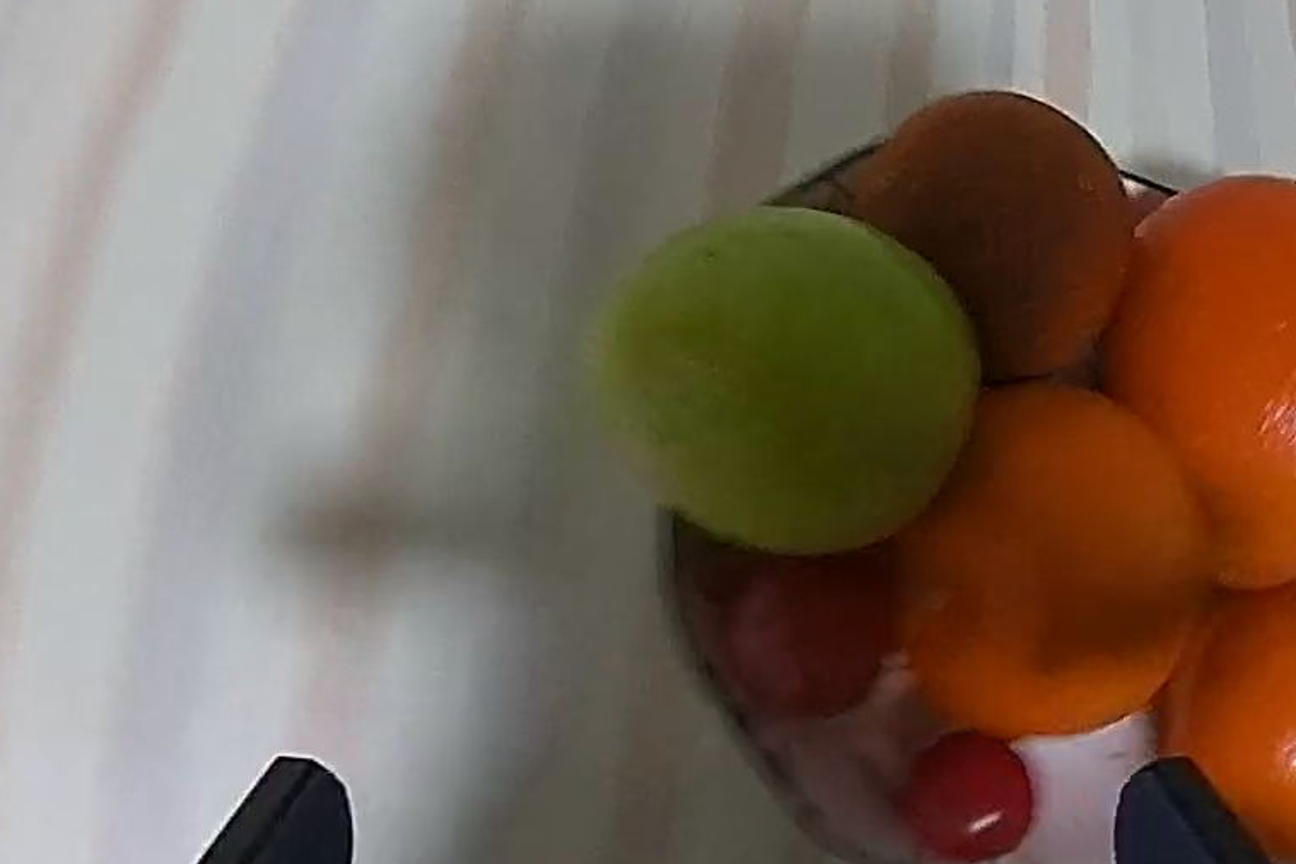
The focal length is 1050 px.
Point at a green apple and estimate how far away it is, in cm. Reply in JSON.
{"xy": [782, 366], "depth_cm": 14.6}
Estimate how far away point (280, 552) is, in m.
0.196
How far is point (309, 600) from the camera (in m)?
0.197
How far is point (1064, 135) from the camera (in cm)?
17.9
